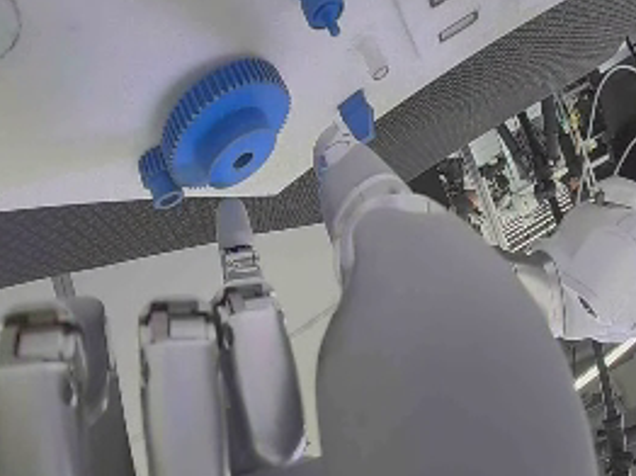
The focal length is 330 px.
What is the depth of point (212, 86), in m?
0.12
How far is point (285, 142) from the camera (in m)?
0.22
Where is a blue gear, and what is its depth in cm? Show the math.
Location: (224, 129)
Endpoints: (166, 156), (288, 95)
Span in the image = √((288 − 166)² + (156 − 95)²) = 136 px
Physical span ≈ 5.9 cm
Distance = focal length × physical span / span in the image = 330 × 5.9 / 136 = 14.3 cm
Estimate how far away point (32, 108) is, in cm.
8.3
